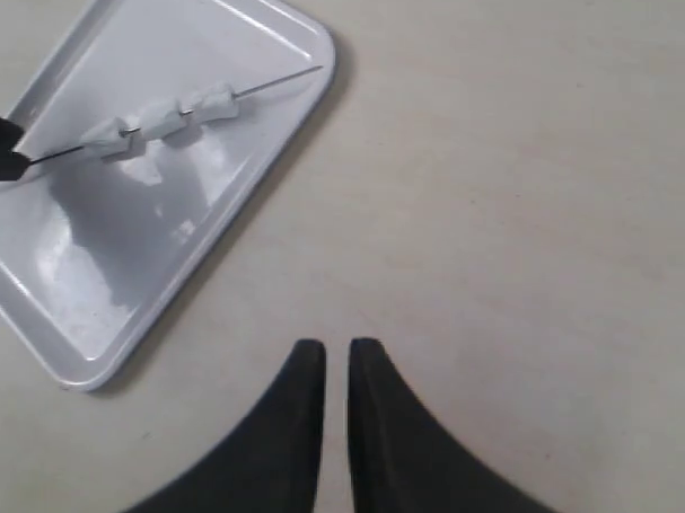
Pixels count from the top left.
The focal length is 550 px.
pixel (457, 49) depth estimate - 30.7 centimetres
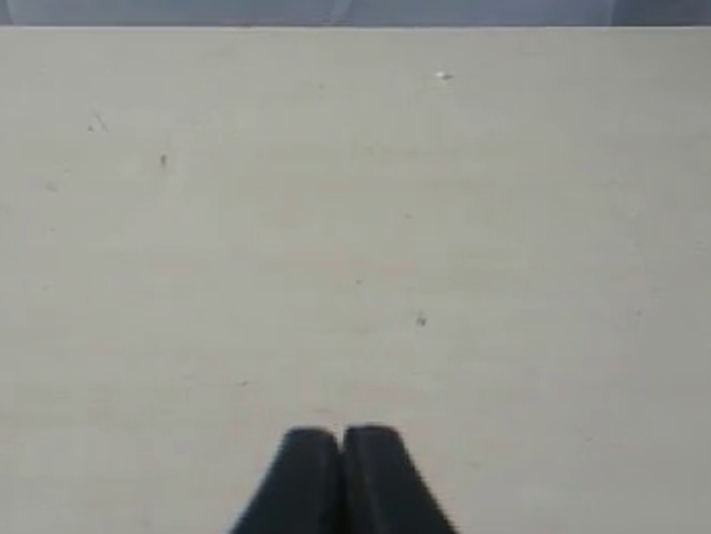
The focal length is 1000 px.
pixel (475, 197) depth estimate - 51.1 centimetres
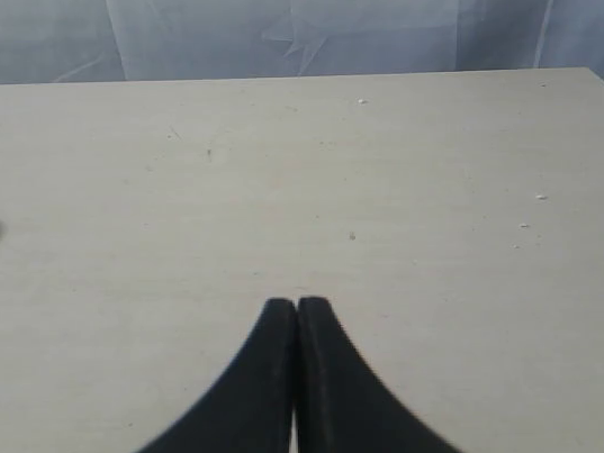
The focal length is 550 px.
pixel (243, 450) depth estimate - 6.6 centimetres
